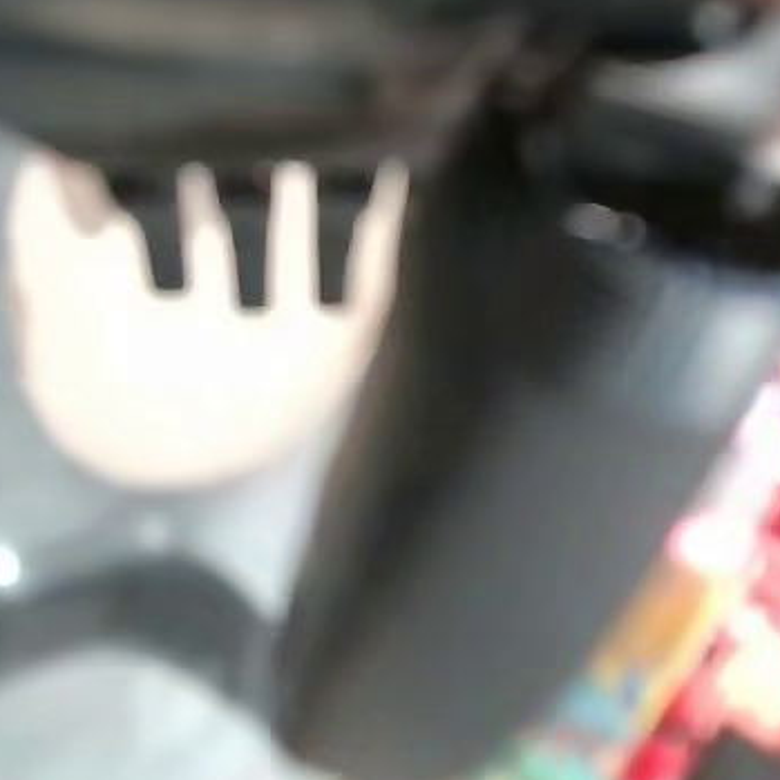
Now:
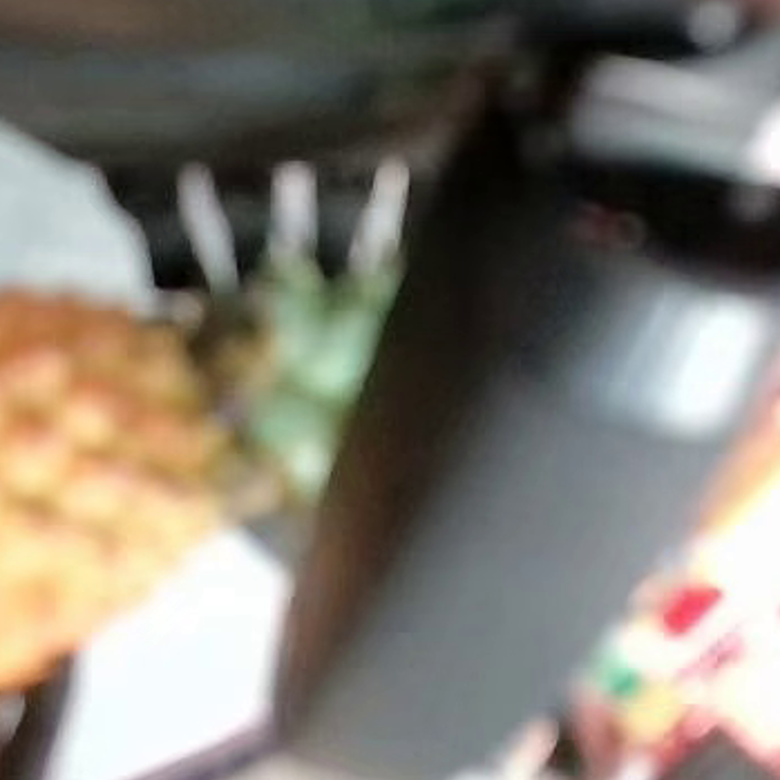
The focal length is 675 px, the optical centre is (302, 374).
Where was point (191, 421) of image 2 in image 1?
out of view
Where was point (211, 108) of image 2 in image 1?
on the gripper
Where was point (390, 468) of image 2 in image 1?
on the gripper
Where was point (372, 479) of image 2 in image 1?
on the gripper
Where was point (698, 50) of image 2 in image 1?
on the gripper
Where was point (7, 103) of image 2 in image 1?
on the gripper
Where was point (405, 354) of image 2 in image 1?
on the gripper
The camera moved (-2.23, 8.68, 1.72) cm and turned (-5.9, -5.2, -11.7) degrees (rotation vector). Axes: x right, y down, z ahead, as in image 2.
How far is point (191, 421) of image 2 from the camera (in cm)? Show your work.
In image 1: out of view, so can't triangulate
Depth ≈ 11.5 cm
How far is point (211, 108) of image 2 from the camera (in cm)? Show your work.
In image 1: it moves with the camera, so can't triangulate
Depth ≈ 6.3 cm
